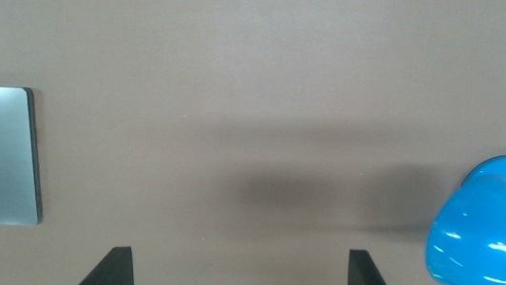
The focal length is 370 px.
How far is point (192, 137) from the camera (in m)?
0.536
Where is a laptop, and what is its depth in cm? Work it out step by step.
Position in the image: (2, 194)
Edges: (2, 87), (2, 223)
Span in the image = 223 − 87 = 136 px
Actual span ≈ 21.0 cm
Depth = focal length × actual span ÷ span in the image = 370 × 21.0 ÷ 136 = 57.1 cm
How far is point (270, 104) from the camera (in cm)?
52.3
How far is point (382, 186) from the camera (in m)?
0.535
